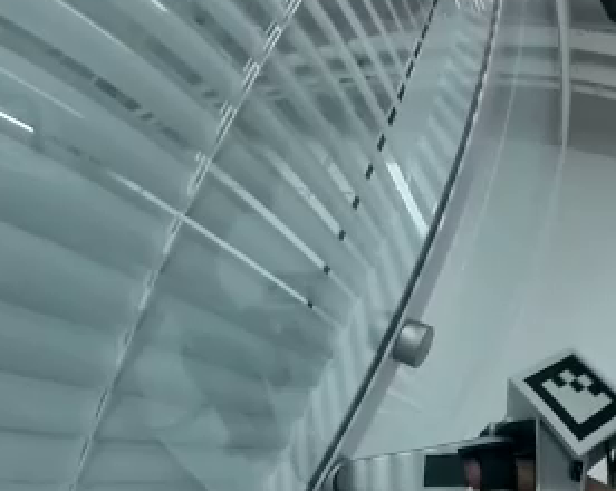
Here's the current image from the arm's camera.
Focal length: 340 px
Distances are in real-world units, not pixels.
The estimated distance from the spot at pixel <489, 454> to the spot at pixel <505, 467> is 13 mm.
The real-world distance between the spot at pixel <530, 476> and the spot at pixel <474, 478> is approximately 36 mm.
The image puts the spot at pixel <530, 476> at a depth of 159 mm.
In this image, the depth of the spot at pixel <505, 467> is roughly 167 mm.
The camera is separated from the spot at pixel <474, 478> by 163 mm.
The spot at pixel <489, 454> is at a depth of 172 mm.
